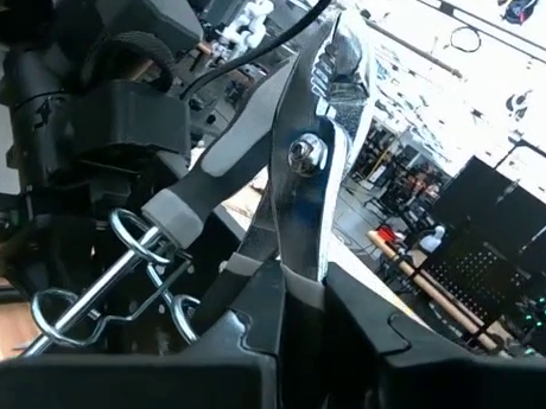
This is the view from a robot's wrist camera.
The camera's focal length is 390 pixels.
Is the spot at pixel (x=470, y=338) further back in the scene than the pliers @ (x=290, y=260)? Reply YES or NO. YES
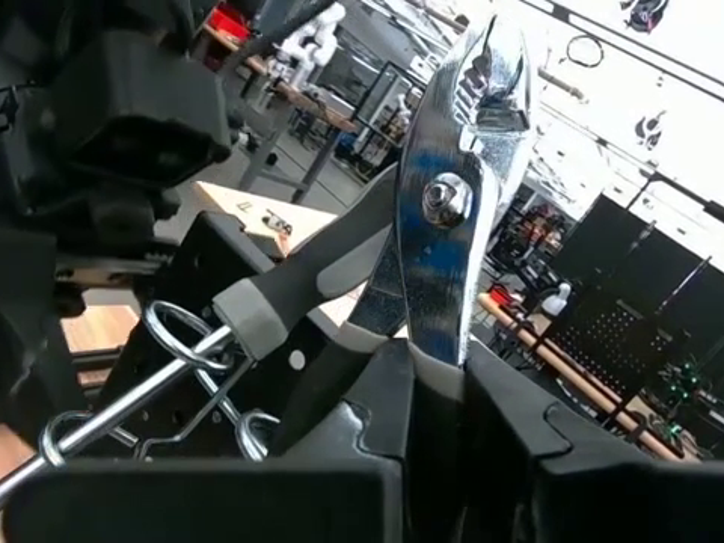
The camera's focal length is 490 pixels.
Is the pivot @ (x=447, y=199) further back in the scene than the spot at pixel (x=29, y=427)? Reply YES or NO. NO
